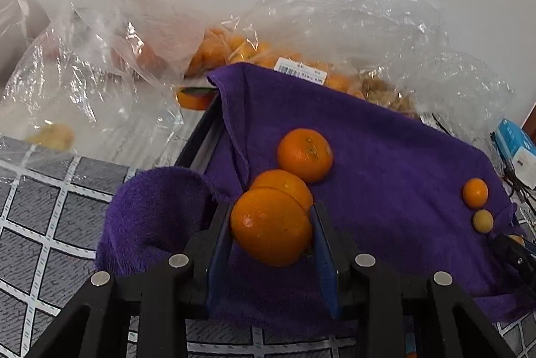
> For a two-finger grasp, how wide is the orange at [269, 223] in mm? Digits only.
34
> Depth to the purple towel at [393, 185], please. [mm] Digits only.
217
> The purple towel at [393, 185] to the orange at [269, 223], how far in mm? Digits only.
162
